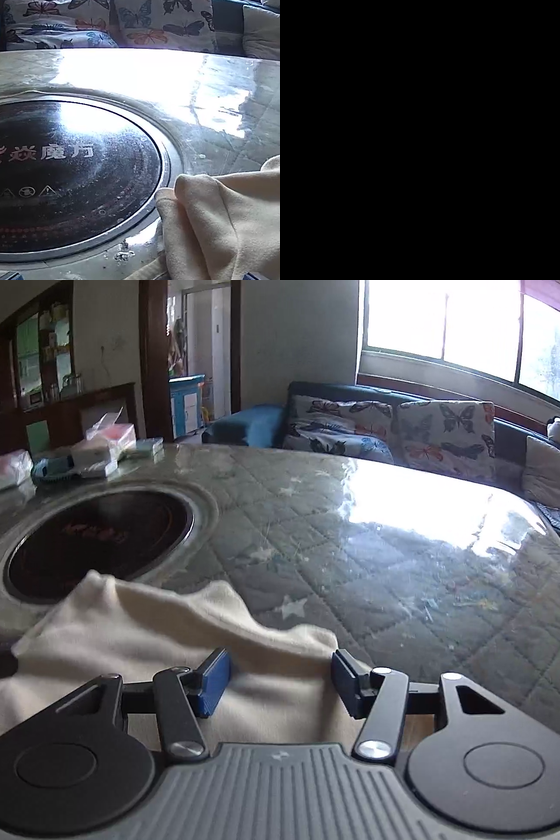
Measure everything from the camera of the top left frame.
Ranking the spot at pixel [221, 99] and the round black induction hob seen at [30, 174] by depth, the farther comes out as the spot at pixel [221, 99].
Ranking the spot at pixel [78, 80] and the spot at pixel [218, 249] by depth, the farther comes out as the spot at pixel [78, 80].
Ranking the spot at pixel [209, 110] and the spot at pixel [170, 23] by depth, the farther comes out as the spot at pixel [170, 23].
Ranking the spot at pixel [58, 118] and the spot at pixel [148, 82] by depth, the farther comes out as the spot at pixel [148, 82].
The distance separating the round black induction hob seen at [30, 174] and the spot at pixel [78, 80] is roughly 20.4 cm.
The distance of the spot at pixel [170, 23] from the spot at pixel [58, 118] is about 172.5 cm.
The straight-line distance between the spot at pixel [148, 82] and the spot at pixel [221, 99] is 9.8 cm.
